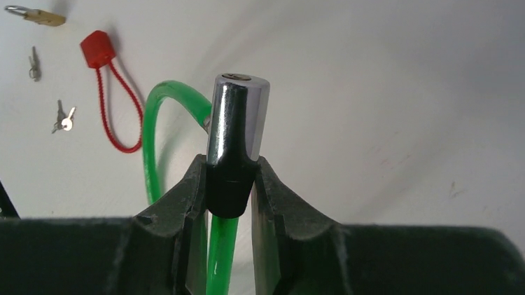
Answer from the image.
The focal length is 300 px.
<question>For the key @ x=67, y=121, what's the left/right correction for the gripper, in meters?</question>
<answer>0.217 m to the left.</answer>
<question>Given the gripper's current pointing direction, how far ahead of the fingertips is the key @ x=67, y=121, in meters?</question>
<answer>0.169 m.</answer>
